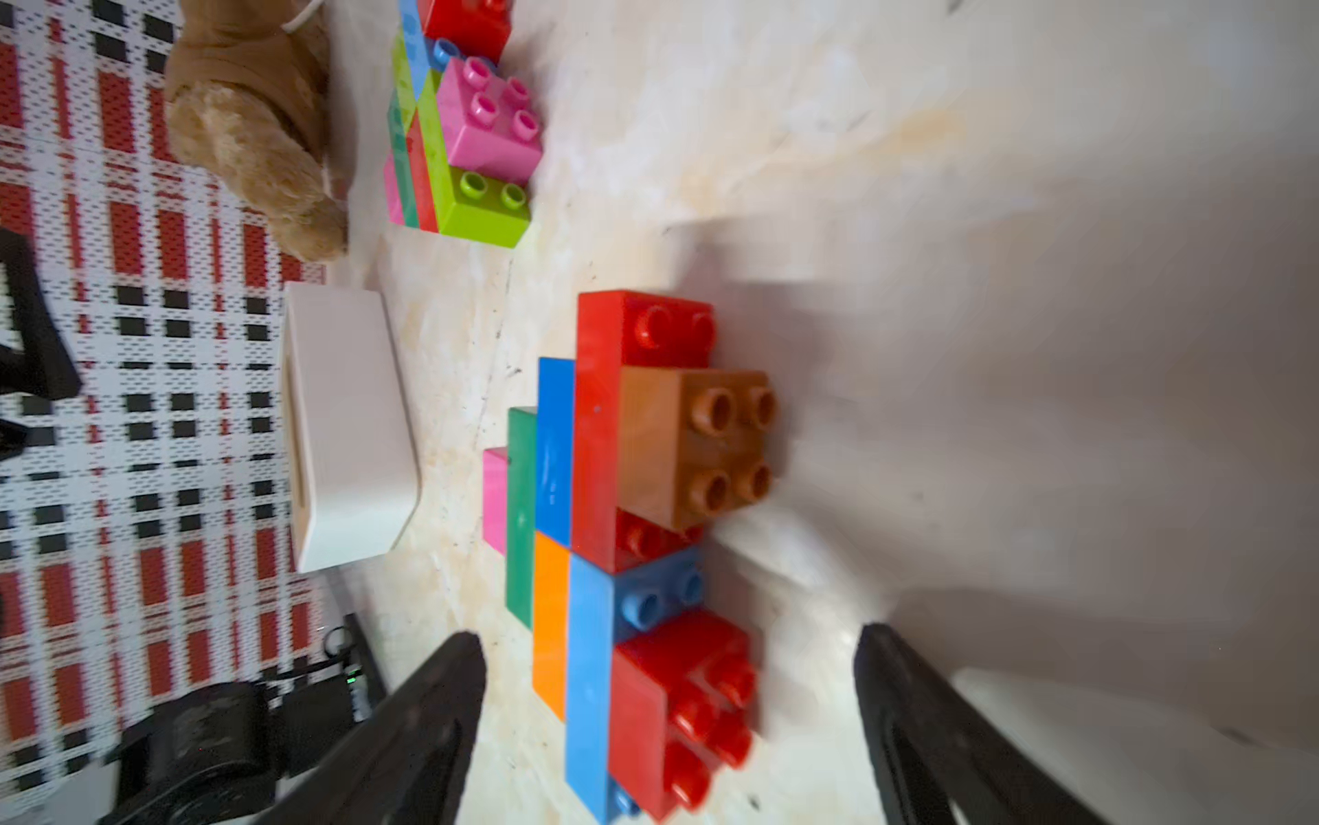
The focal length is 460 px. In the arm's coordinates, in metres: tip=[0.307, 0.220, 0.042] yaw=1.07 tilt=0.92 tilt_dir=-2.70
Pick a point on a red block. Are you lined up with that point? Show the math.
Red block: at (684, 674)
Spot straight below the gripper: (764, 621)
Error right in the image ≈ -0.003 m
Error up in the image ≈ -0.005 m
Image right, in the arm's axes = (cos(yaw), sin(yaw)) = (cos(1.07), sin(1.07)) = (0.480, 0.877)
Image up, in the arm's axes = (-sin(yaw), cos(yaw)) = (-0.877, 0.480)
Move = error right · image right + error up · image up = -0.003 · (0.480, 0.877) + (-0.005) · (-0.877, 0.480) = (0.003, -0.005) m
New position = tip + move = (0.307, 0.220) + (0.003, -0.005) = (0.310, 0.215) m
Length of the move = √(0.003² + (-0.005)²) = 0.006 m
Lined up (within 0.02 m)? 0.006 < 0.02, so yes
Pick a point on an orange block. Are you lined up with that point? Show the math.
Orange block: at (551, 554)
Spot straight below the gripper: (764, 621)
Error right in the image ≈ -0.046 m
Error up in the image ≈ 0.013 m
Image right, in the arm's axes = (cos(yaw), sin(yaw)) = (cos(1.07), sin(1.07)) = (0.480, 0.877)
Image up, in the arm's axes = (-sin(yaw), cos(yaw)) = (-0.877, 0.480)
Move = error right · image right + error up · image up = -0.046 · (0.480, 0.877) + 0.013 · (-0.877, 0.480) = (-0.033, -0.034) m
New position = tip + move = (0.307, 0.220) + (-0.033, -0.034) = (0.274, 0.186) m
Length of the move = √((-0.033)² + (-0.034)²) = 0.047 m
Lined up (within 0.02 m)? 0.047 ≥ 0.02, so no
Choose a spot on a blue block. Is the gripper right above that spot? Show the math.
Blue block: at (556, 370)
Spot straight below the gripper: (764, 621)
Error right in the image ≈ -0.042 m
Error up in the image ≈ 0.060 m
Image right, in the arm's axes = (cos(yaw), sin(yaw)) = (cos(1.07), sin(1.07)) = (0.480, 0.877)
Image up, in the arm's axes = (-sin(yaw), cos(yaw)) = (-0.877, 0.480)
Move = error right · image right + error up · image up = -0.042 · (0.480, 0.877) + 0.060 · (-0.877, 0.480) = (-0.073, -0.008) m
New position = tip + move = (0.307, 0.220) + (-0.073, -0.008) = (0.234, 0.212) m
Length of the move = √((-0.073)² + (-0.008)²) = 0.073 m
Lined up (within 0.02 m)? 0.073 ≥ 0.02, so no
